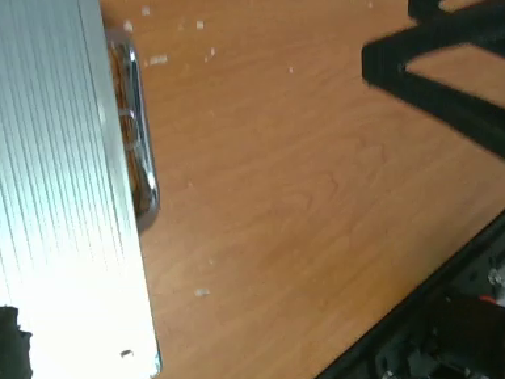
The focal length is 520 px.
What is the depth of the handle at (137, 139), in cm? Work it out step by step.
Physical size: about 10.5 cm
Edges: (119, 29), (151, 223)
Size in pixels = sqrt((151 - 119)^2 + (223 - 29)^2) = 197 px
Distance from the camera = focal length * physical size / size in pixels = 520 * 10.5 / 197 = 27.7 cm
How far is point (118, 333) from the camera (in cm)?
21.3
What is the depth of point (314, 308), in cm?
38.5
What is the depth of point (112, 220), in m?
0.209
